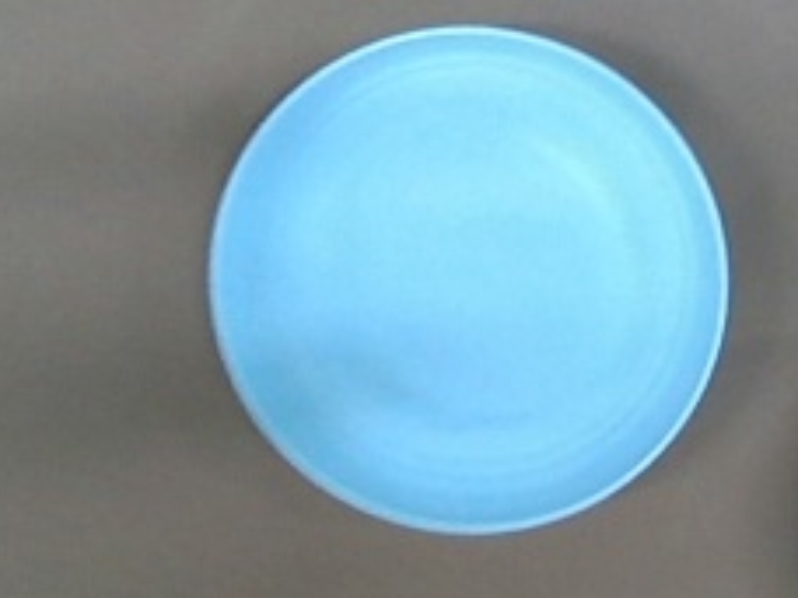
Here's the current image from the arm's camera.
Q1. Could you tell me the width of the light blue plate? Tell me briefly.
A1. Around 0.200 metres, I'd say.

